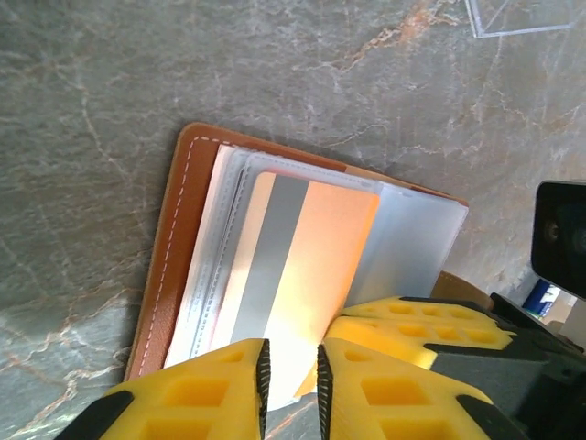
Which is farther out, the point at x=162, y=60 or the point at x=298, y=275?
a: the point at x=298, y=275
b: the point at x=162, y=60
a
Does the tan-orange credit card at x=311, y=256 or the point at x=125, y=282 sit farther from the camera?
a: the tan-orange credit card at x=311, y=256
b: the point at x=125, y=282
a
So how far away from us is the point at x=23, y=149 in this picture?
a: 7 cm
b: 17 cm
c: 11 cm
a
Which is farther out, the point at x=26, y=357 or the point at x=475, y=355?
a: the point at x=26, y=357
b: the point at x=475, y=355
b
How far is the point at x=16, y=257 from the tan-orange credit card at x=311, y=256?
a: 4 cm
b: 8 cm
b
